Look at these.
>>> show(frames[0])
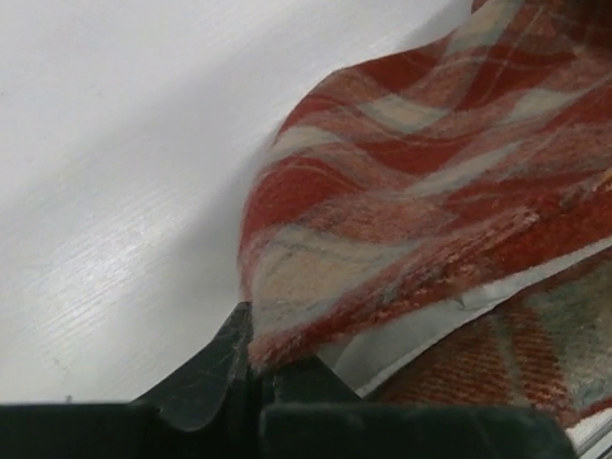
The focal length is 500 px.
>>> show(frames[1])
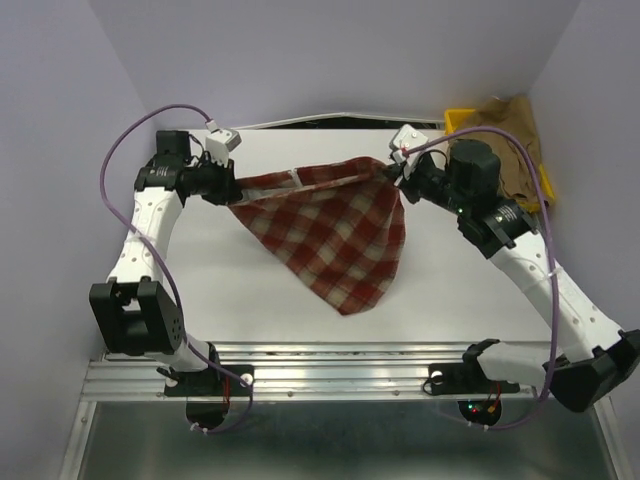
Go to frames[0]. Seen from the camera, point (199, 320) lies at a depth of 32.4 cm.
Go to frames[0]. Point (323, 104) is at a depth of 32.9 cm.
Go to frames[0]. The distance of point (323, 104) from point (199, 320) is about 16.4 cm.
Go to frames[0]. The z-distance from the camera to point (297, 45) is 34.7 cm.
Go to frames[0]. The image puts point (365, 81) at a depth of 33.9 cm.
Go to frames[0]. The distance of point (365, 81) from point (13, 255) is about 25.2 cm.
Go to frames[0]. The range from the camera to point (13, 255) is 29.5 cm.
